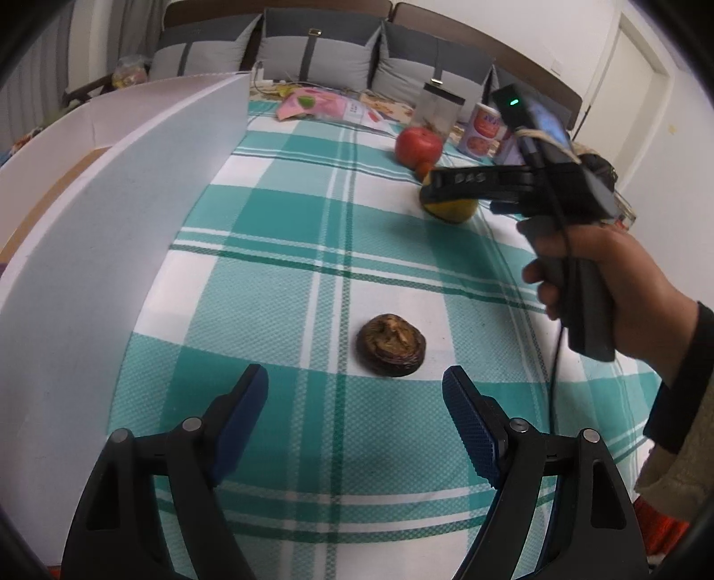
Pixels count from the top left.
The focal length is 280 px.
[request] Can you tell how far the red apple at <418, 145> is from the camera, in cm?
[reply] 32.3 centimetres from the camera.
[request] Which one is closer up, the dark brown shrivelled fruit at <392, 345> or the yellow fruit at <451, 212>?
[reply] Pretty sure it's the dark brown shrivelled fruit.
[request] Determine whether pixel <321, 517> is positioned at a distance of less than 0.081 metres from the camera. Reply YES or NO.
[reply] NO
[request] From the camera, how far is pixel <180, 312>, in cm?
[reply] 15.6 centimetres or so.
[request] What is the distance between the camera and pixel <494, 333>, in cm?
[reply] 20.1 centimetres from the camera.
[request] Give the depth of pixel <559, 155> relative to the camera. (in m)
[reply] Around 0.129 metres.
